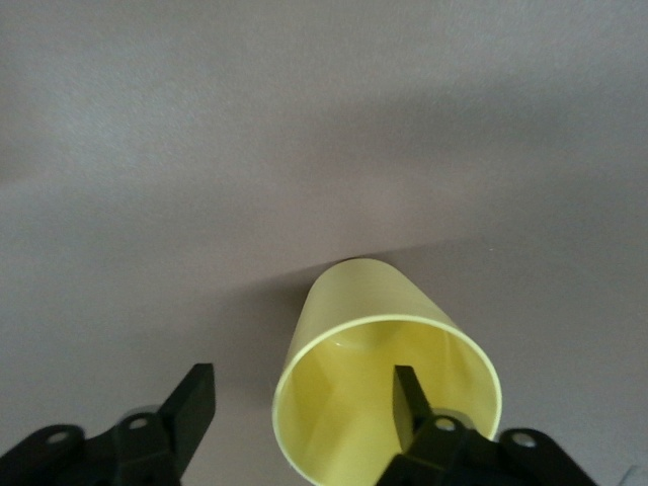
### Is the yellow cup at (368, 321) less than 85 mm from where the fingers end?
Yep.

